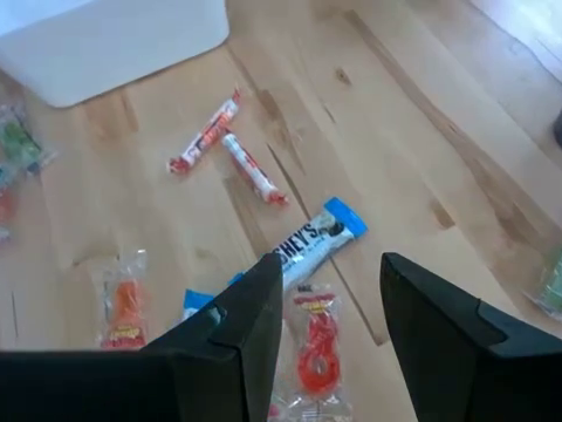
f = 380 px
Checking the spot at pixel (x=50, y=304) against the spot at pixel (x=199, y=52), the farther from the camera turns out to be the spot at pixel (x=199, y=52).
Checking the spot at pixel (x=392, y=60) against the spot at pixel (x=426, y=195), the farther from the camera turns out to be the spot at pixel (x=392, y=60).
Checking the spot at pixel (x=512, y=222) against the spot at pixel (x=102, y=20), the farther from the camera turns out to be the spot at pixel (x=102, y=20).
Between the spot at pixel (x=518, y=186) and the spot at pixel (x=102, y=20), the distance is 32.3 cm.
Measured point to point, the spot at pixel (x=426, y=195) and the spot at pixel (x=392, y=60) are 12.9 cm apart.
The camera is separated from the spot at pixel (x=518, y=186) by 25.6 cm.
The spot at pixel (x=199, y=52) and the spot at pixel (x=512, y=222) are 29.0 cm apart.
